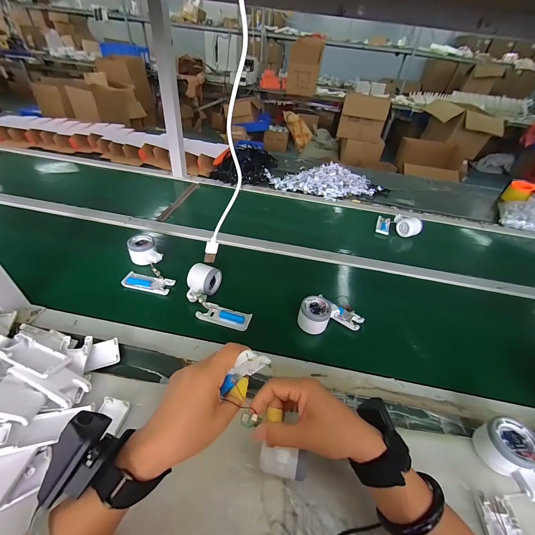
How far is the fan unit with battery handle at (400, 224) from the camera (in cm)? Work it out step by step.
Edge pixels: (376, 223), (422, 229)
Physical span ≈ 15.3 cm
Apparent span = sqrt((422 - 376)^2 + (229 - 223)^2) = 46 px
Focal length ≈ 260 px
Depth = focal length * physical span / apparent span = 260 * 15.3 / 46 = 86.5 cm
